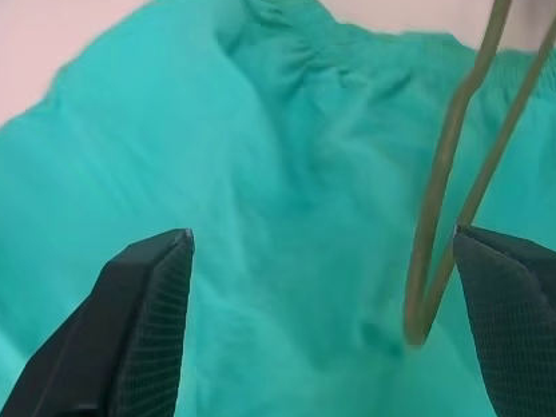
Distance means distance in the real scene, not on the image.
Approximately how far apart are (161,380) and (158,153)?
20.8 cm

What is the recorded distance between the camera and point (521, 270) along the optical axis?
76 mm

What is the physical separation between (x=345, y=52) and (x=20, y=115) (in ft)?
0.66

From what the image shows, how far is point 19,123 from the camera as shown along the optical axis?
1.041 ft

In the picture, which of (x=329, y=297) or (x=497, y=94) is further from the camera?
(x=497, y=94)

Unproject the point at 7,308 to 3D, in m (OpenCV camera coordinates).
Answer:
(-0.126, 0.046, 0.244)

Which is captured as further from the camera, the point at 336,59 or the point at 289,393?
the point at 336,59

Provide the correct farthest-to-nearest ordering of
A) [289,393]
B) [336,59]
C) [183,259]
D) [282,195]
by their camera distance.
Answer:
1. [336,59]
2. [282,195]
3. [289,393]
4. [183,259]

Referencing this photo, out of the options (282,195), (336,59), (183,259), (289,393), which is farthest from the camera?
(336,59)

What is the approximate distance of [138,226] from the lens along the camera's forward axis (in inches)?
10.16

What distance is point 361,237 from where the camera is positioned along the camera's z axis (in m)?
0.21

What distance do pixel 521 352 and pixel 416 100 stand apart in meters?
0.18

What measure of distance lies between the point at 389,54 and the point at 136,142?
14.3 cm

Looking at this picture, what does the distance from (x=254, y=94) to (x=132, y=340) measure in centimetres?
19.6

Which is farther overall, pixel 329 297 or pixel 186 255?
pixel 329 297

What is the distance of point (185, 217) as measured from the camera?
0.794ft

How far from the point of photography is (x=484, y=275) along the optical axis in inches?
3.53

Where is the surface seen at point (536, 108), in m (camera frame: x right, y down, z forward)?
(0.116, -0.045, 0.233)

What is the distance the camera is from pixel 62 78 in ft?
1.05

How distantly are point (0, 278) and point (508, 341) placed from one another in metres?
0.24

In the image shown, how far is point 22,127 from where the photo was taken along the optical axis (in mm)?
315

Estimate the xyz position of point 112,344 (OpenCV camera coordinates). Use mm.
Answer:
(-20, 17, 65)

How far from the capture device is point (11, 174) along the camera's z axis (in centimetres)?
29.6
